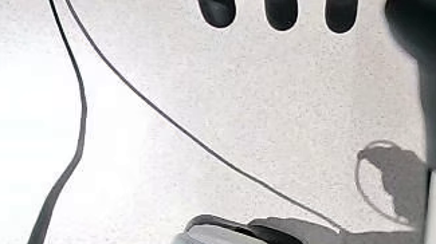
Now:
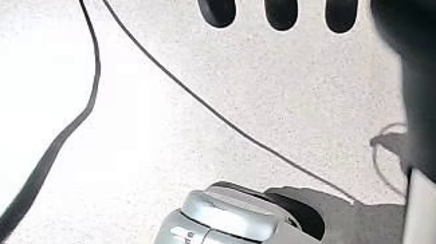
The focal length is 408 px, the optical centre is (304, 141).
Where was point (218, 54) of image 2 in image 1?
[199, 85]
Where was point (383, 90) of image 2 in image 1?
[364, 118]
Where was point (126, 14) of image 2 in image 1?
[106, 47]
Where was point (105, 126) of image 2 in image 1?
[83, 161]
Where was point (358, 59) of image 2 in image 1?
[340, 88]
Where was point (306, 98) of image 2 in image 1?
[289, 127]
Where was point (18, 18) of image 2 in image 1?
out of view
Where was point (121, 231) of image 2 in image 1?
out of view
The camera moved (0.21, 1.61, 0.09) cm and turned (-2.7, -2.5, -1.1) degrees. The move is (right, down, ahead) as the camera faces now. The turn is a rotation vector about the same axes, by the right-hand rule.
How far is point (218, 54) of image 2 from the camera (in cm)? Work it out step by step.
In image 1: (199, 85)
Lens distortion: small
Without the rotation = (199, 85) rotated by (2.7, 2.5, 1.1) degrees = (218, 64)
Disparity in y = 64 - 54 = 10 px
Pixels from centre = 64 - 141 = -77 px
Depth = (focal length × move down - pixels from centre × move ahead) / disparity = (408 × 1.61 - (-77) × 0.09) / 10 = (656.88 - (-6.93)) / 10 = 663.81 / 10 = 66.4 cm
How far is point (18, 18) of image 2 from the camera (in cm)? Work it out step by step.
In image 1: out of view, so can't triangulate
Depth by eye ≈ 58.7 cm
